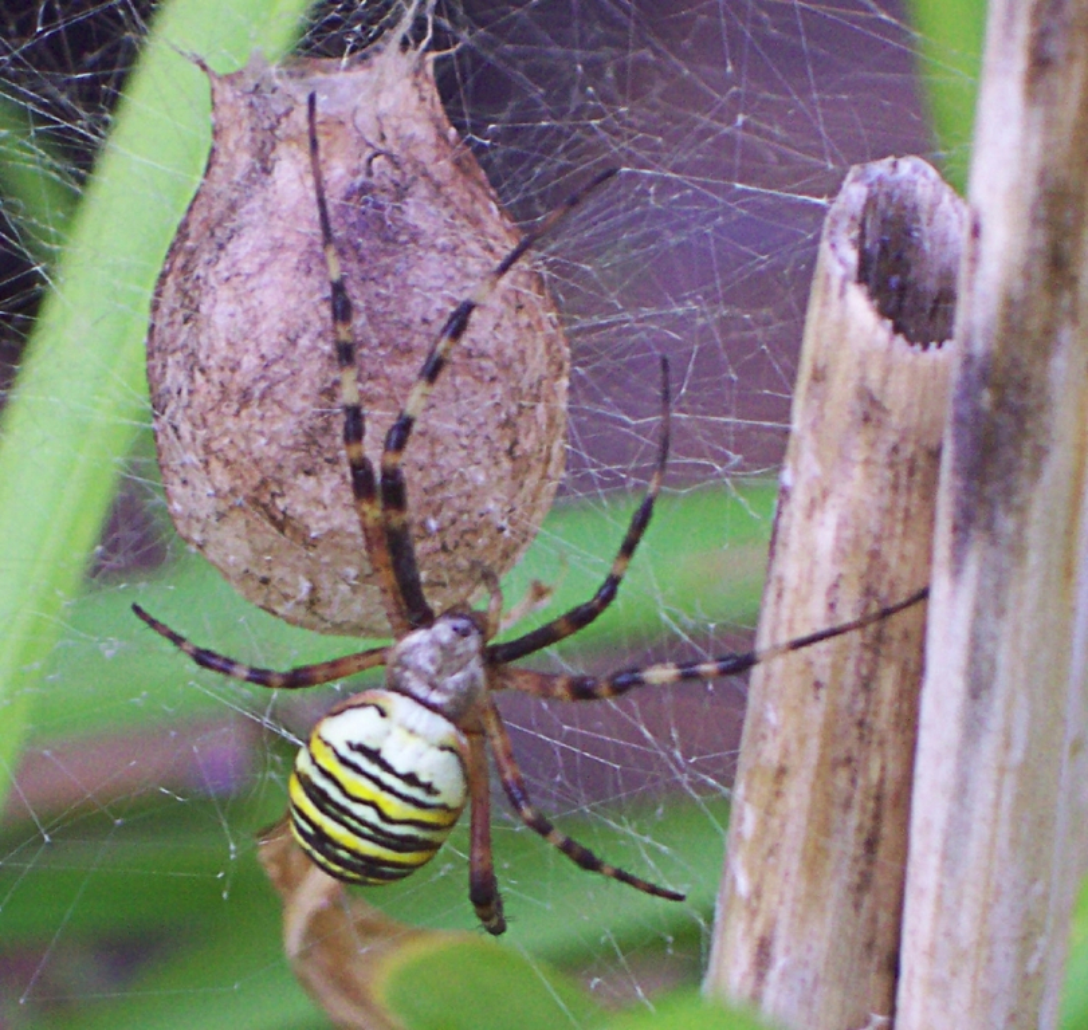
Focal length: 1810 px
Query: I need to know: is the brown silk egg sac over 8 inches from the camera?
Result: No
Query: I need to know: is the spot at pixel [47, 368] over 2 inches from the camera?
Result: Yes
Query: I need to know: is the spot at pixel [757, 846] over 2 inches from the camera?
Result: Yes
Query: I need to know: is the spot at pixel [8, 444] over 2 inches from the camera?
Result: Yes
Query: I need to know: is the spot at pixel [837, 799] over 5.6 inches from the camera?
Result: No
